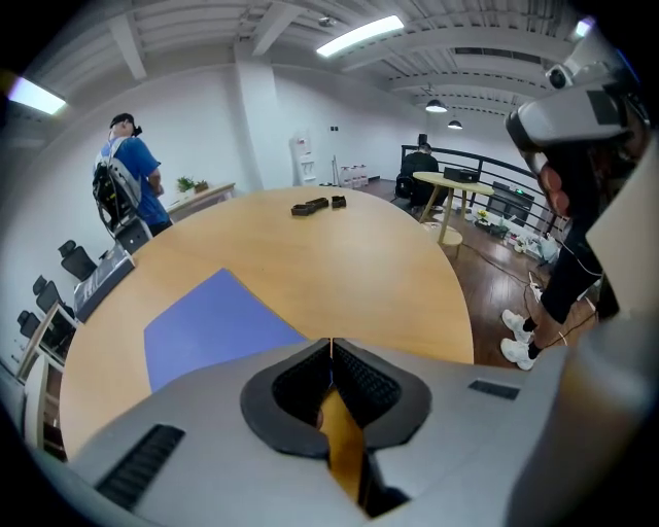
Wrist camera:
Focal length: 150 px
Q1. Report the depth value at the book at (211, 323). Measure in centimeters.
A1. 14cm

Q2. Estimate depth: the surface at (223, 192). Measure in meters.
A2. 1.36m

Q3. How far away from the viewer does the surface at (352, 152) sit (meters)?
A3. 3.29m

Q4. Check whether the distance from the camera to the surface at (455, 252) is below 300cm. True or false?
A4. True

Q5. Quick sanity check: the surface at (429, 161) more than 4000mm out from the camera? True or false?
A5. False

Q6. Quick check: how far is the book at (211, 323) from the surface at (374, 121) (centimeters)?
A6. 503cm

